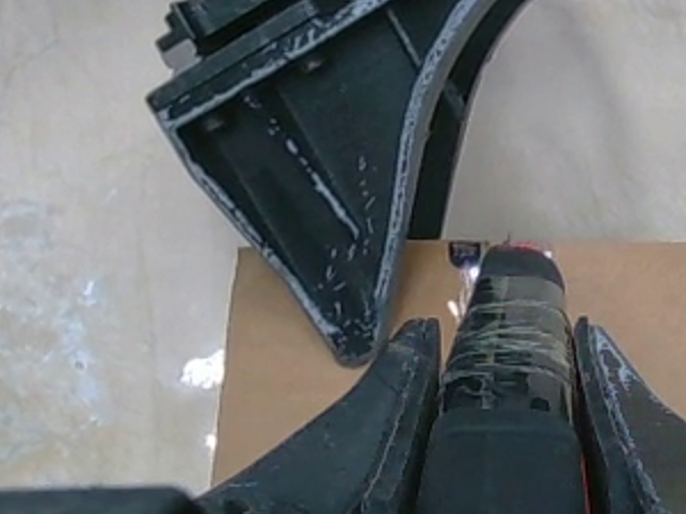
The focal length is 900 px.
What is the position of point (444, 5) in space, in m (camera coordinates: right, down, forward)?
(0.023, -0.058, 0.205)

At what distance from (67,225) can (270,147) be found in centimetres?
18.2

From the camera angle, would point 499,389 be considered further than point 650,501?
Yes

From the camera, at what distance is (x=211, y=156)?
23.3 centimetres

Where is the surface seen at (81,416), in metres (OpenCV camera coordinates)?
(-0.094, 0.059, 0.356)

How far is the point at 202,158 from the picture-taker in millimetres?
230

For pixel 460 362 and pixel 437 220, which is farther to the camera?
pixel 437 220

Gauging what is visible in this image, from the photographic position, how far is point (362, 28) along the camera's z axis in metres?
0.213

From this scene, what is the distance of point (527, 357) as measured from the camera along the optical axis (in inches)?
4.70

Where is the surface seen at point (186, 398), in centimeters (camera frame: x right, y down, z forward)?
(-5.6, 5.2, 35.2)

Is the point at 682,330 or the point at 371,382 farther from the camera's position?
the point at 682,330

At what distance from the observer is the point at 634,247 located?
24.3 cm

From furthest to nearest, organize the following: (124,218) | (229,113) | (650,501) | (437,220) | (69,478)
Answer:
(124,218)
(69,478)
(437,220)
(229,113)
(650,501)

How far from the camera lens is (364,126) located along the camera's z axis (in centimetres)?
22.3

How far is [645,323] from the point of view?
23.4 cm

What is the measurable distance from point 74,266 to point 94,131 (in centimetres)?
6.1

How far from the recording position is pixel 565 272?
0.799 feet

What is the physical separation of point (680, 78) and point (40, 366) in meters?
0.281

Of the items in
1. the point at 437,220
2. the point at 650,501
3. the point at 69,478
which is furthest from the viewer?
the point at 69,478

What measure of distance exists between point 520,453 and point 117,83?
0.348m

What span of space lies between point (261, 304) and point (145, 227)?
0.457ft

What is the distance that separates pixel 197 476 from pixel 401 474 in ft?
0.862

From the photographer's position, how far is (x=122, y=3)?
1.406 feet
